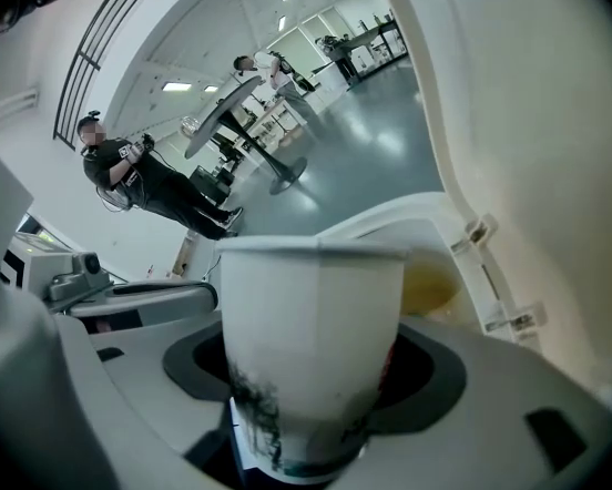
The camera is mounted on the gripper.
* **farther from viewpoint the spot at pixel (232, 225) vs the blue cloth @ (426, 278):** not in frame
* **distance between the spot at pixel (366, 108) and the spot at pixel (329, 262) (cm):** 162.7
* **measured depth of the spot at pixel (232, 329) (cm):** 7.3
